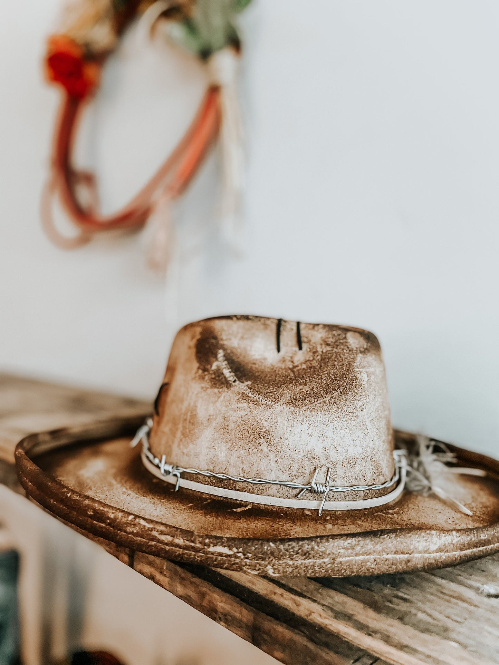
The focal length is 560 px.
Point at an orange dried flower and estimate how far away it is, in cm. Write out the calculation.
Position in the image: (70, 66)
Edges: (48, 38), (90, 91)
Apparent span = √((90 − 48)² + (91 − 38)²) = 68 px
Actual span ≈ 9.8 cm
Distance = focal length × actual span ÷ apparent span = 560 × 9.8 ÷ 68 = 80.7 cm
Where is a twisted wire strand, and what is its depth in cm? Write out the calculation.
Position in the image: (238, 478)
Edges: (130, 444), (394, 484)
Apparent span = √((394 − 130)² + (484 − 444)²) = 267 px
Actual span ≈ 19.9 cm
Distance = focal length × actual span ÷ apparent span = 560 × 19.9 ÷ 267 = 41.7 cm
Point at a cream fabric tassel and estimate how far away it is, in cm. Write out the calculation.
Position in the image: (229, 143)
Edges: (225, 49), (235, 248)
Apparent span = √((235 − 225)² + (248 − 49)²) = 199 px
Actual span ≈ 23.7 cm
Distance = focal length × actual span ÷ apparent span = 560 × 23.7 ÷ 199 = 66.7 cm
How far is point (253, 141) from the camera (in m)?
0.691
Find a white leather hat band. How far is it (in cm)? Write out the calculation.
Position in the image: (285, 502)
Edges: (145, 467), (399, 497)
Apparent span = √((399 − 145)² + (497 − 467)²) = 256 px
Actual span ≈ 18.7 cm
Distance = focal length × actual span ÷ apparent span = 560 × 18.7 ÷ 256 = 40.9 cm
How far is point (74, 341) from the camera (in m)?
0.917
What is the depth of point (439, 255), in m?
0.559
